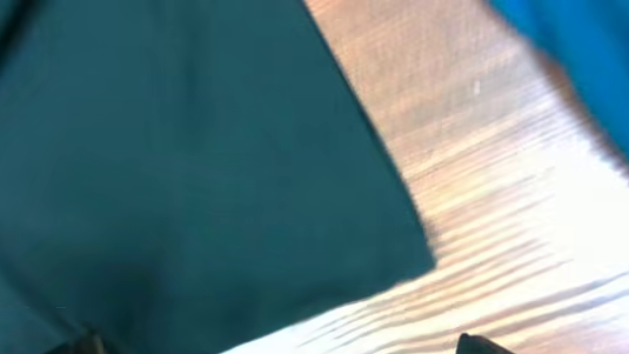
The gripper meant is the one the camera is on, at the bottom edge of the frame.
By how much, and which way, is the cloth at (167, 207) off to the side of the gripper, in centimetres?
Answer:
From here, 9.8 centimetres to the left.
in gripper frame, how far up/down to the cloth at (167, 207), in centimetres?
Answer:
The gripper should go 5.4 centimetres down.
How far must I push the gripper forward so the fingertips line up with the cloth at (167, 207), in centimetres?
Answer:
20.7 centimetres.
